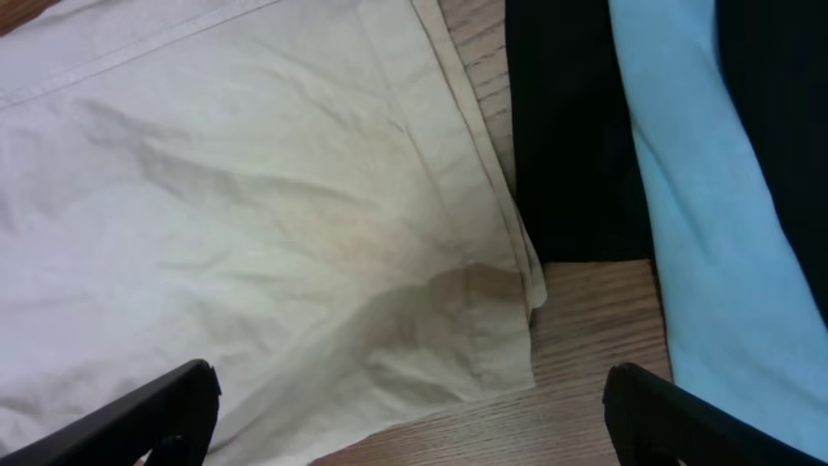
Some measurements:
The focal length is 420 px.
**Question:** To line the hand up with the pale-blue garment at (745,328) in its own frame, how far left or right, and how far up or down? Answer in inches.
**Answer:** 6.3 in to the right, 2.1 in down

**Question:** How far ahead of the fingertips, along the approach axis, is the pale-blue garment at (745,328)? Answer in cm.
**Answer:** 9.2 cm

